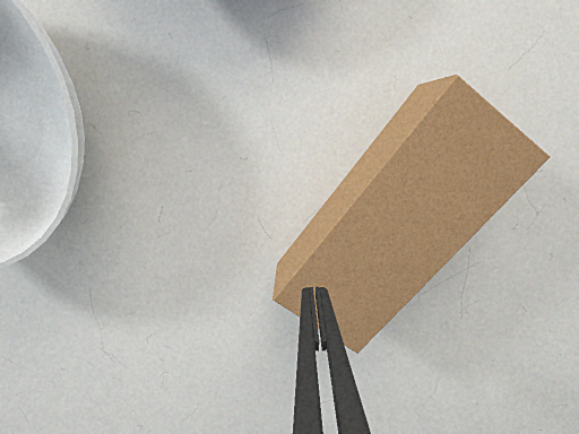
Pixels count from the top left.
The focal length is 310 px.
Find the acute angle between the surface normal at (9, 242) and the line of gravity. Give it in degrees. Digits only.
59
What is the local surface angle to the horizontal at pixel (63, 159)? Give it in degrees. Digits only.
36
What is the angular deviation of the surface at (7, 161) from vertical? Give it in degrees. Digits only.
90
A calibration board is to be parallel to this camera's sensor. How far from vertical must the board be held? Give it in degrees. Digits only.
72
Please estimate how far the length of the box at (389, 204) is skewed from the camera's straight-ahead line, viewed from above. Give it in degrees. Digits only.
32
